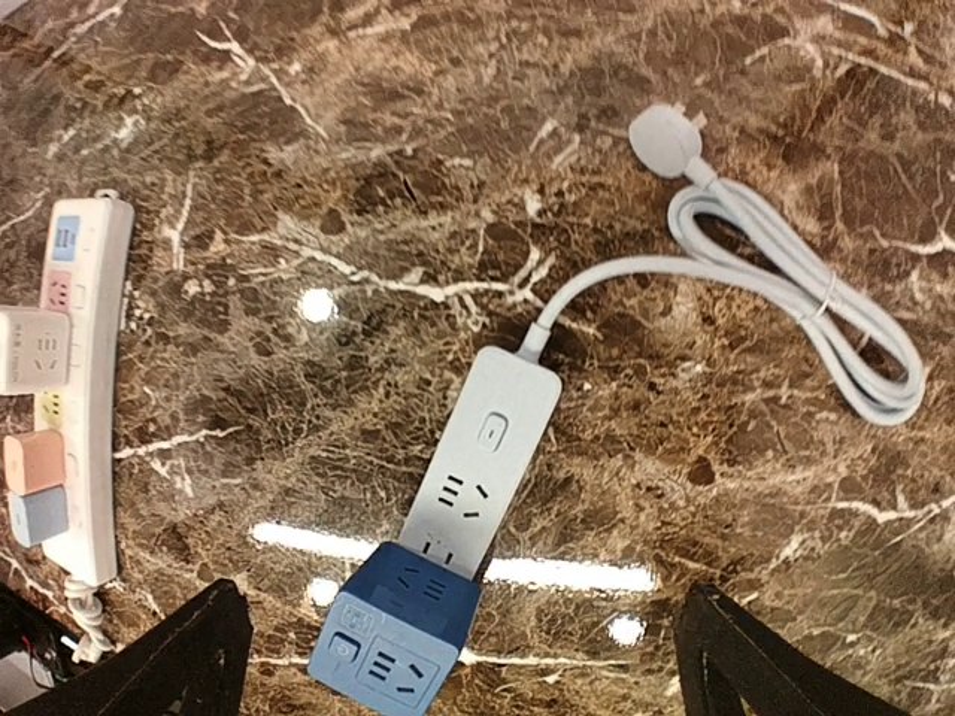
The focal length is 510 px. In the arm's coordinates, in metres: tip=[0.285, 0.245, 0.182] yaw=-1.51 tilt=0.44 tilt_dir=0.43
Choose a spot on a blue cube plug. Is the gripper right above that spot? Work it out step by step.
Blue cube plug: pixel (393, 637)
Spot straight below the gripper: (520, 457)
Gap right in the image ≈ -0.047 m
Gap up in the image ≈ -0.069 m
Image right, in the arm's axes = (cos(yaw), sin(yaw)) = (cos(-1.51), sin(-1.51)) = (0.061, -0.998)
Image up, in the arm's axes = (-sin(yaw), cos(yaw)) = (0.998, 0.061)
Move = gap right · image right + gap up · image up = -0.047 · (0.061, -0.998) + (-0.069) · (0.998, 0.061) = (-0.072, 0.043) m
New position = tip + move = (0.285, 0.245) + (-0.072, 0.043) = (0.213, 0.288) m
Length of the move = √((-0.072)² + 0.043²) = 0.084 m
Lined up (within 0.02 m)? 0.084 ≥ 0.02, so no
